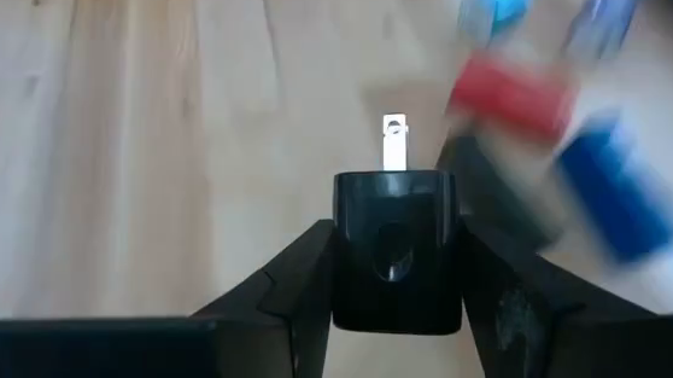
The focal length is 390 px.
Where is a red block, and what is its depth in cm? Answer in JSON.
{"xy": [502, 94], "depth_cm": 21.2}
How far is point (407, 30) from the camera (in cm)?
25.8
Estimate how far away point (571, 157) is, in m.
0.195
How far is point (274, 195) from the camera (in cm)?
19.2
